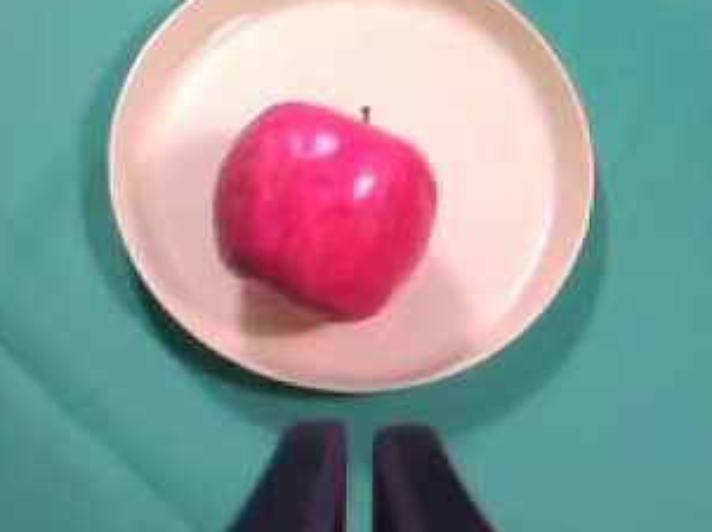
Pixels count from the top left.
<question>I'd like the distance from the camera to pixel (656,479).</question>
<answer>17 inches or so.</answer>
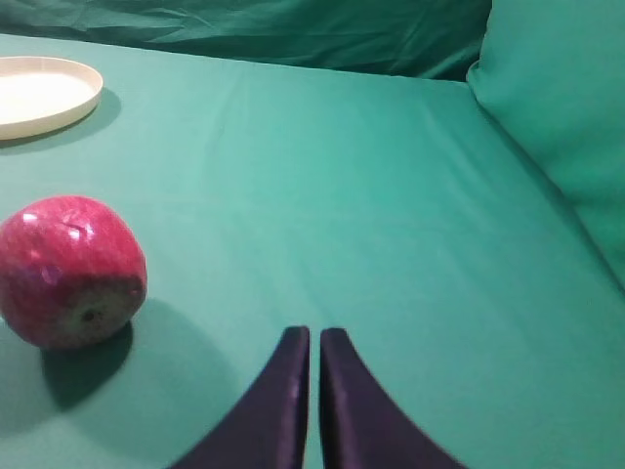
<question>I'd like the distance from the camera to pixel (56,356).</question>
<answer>11 inches or so.</answer>
